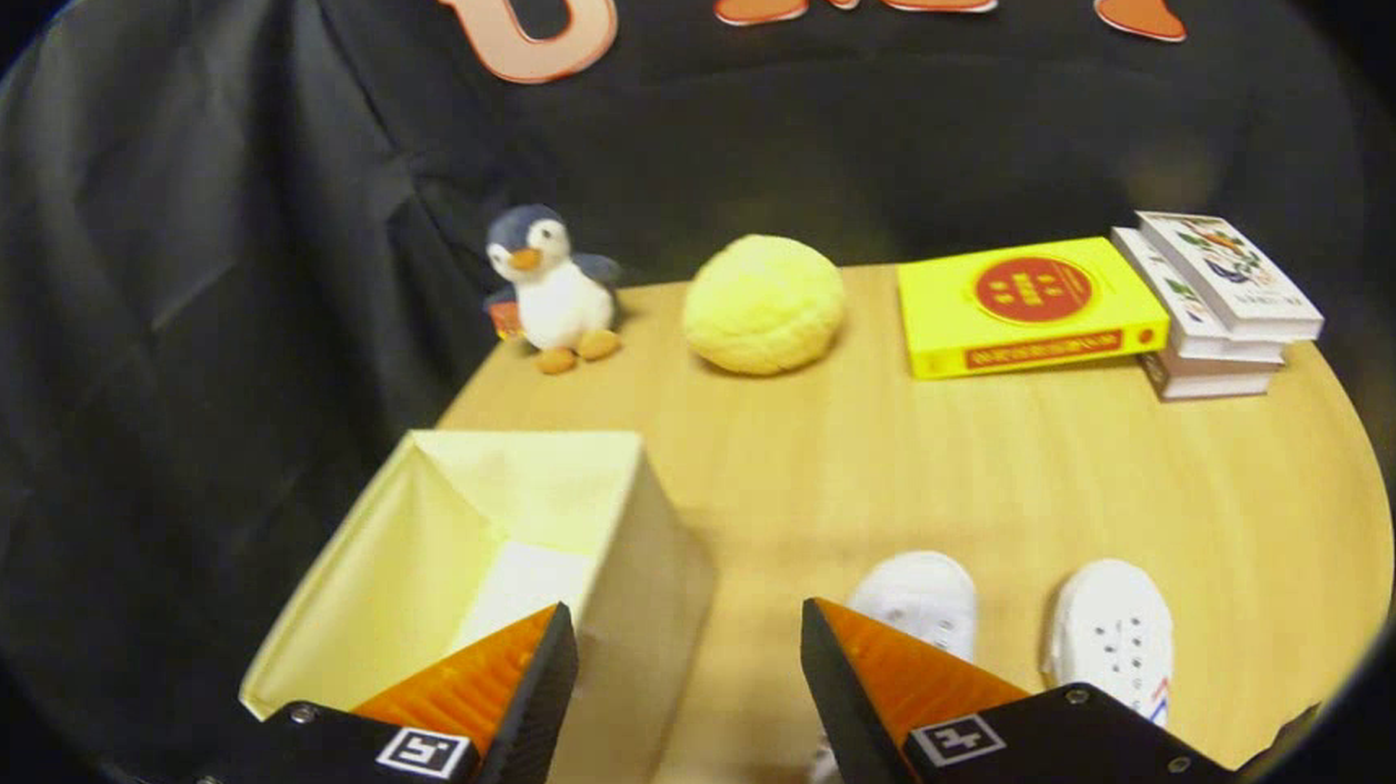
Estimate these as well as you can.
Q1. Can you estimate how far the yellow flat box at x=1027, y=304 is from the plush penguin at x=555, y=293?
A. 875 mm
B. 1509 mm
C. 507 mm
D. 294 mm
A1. C. 507 mm

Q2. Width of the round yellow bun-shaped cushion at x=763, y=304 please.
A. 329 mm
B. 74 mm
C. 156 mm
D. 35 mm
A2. C. 156 mm

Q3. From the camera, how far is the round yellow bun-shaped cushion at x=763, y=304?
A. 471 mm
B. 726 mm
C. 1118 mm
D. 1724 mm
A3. A. 471 mm

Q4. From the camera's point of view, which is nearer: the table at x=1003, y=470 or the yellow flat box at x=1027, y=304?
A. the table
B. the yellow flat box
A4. A. the table

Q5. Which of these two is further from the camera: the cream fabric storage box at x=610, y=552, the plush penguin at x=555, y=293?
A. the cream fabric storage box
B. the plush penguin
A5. B. the plush penguin

